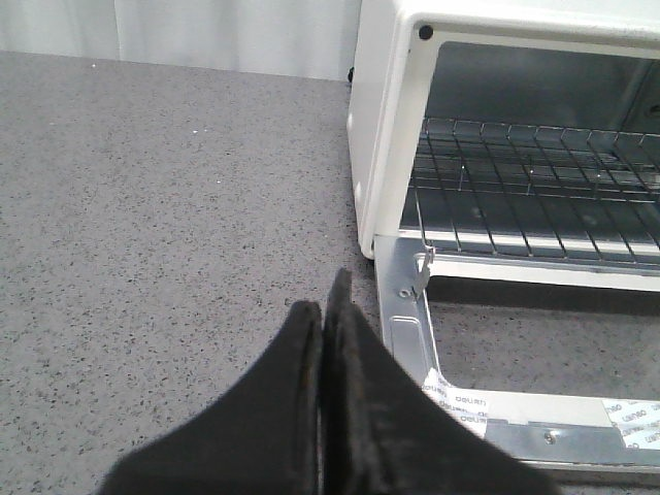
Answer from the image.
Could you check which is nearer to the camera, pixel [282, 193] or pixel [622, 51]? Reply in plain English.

Looks like pixel [622, 51].

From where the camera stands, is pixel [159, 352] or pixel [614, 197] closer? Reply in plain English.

Looks like pixel [159, 352].

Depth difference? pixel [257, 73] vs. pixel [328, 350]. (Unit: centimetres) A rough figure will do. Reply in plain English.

About 58 cm further away.

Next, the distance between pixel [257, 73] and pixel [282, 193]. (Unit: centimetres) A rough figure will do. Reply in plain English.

That's roughly 29 cm.

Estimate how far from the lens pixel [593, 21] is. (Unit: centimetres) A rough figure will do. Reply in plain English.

I'd say 27 cm.

